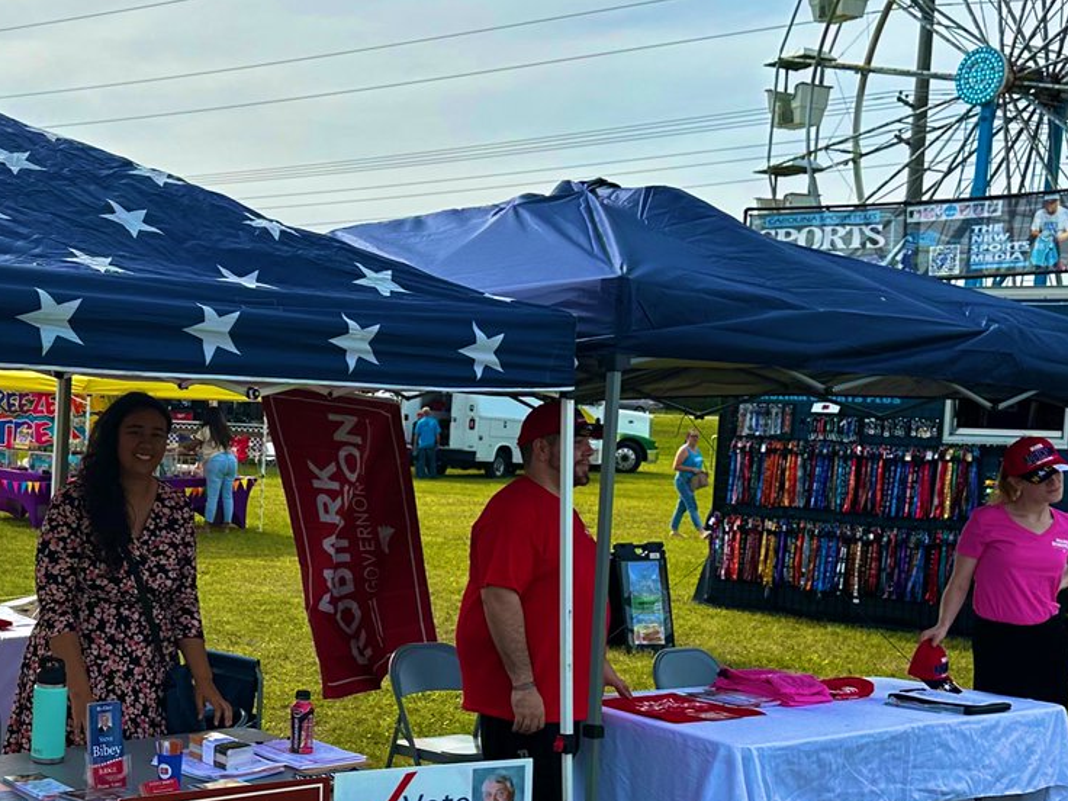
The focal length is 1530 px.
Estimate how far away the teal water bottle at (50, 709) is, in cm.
369.5
